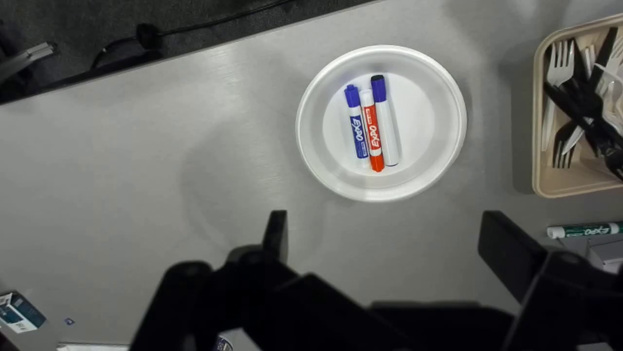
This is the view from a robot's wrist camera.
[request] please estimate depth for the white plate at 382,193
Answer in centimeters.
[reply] 53.4
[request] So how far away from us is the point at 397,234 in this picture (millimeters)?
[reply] 596
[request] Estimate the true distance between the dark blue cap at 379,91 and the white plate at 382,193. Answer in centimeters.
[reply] 15.6
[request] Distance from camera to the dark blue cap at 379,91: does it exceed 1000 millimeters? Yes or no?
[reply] no
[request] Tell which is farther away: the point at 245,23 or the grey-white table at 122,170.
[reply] point at 245,23
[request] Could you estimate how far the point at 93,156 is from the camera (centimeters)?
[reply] 56.3
